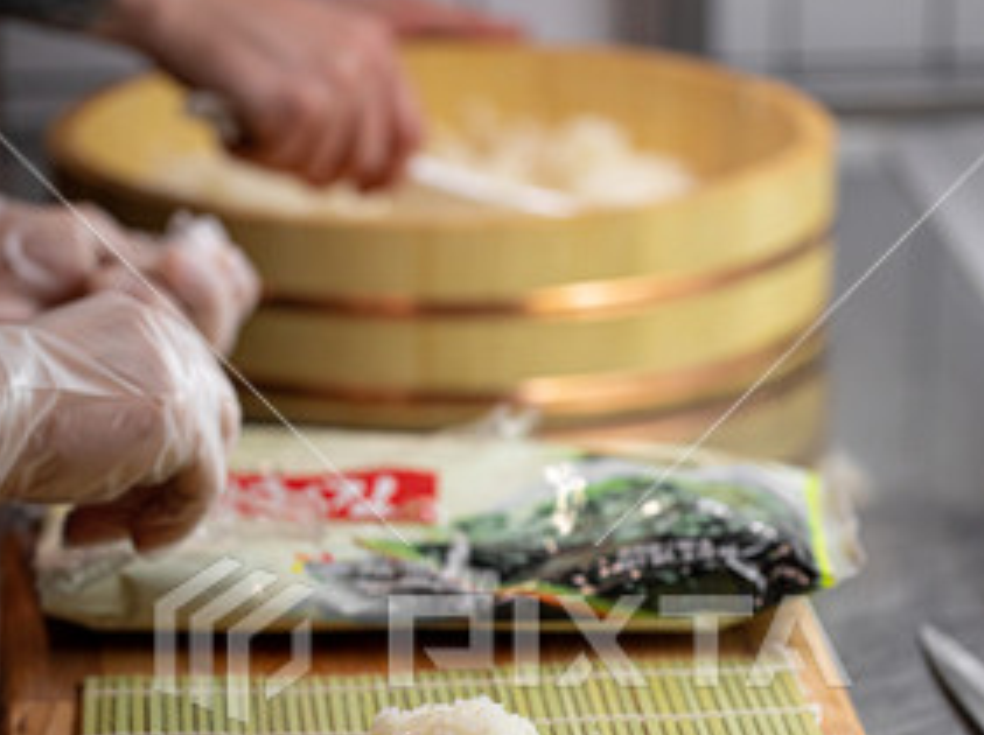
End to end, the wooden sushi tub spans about 0.35 metres.
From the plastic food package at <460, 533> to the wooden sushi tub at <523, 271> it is 0.21 metres.
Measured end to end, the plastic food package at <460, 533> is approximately 0.31 metres.
